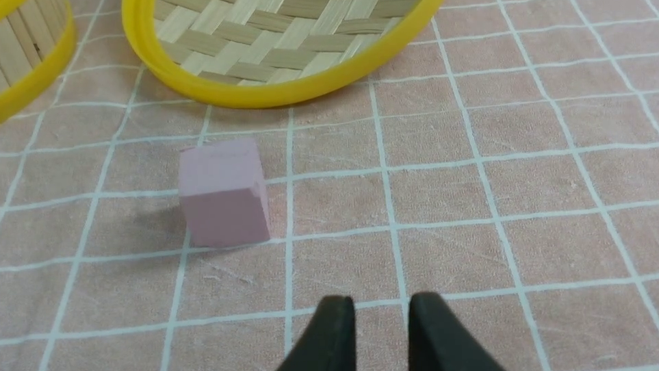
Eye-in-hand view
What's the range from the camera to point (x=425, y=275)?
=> 26.2 centimeters
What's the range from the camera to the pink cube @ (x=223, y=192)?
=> 26.4 centimeters
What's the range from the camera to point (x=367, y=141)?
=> 32.8 centimeters
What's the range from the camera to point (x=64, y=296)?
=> 27.5 centimeters
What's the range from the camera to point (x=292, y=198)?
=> 30.6 centimeters
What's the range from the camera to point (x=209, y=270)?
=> 27.9 centimeters
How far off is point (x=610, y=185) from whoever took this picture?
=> 29.0 centimeters
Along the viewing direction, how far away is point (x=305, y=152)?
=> 32.6 centimeters
